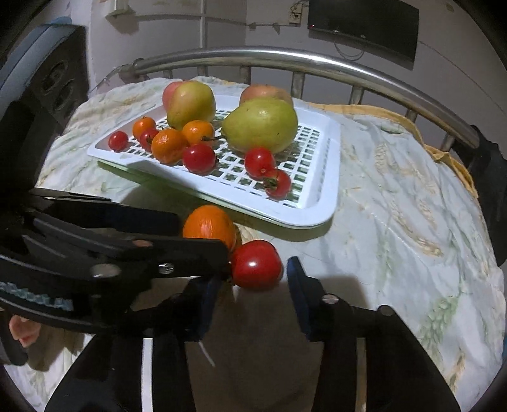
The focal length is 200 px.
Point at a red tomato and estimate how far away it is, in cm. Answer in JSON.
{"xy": [257, 268], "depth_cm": 11.3}
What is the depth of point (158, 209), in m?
0.165
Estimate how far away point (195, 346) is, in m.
0.094
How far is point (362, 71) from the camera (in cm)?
28.7
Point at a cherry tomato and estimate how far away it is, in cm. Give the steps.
Pixel: (259, 160)
Endpoints: (246, 171), (270, 152)
Apparent size = √((270 − 246)² + (171 − 152)²) = 31 px
Actual size ≈ 2.8 cm
Distance from the camera = focal length × actual size / apparent size = 200 × 2.8 / 31 = 18.1 cm
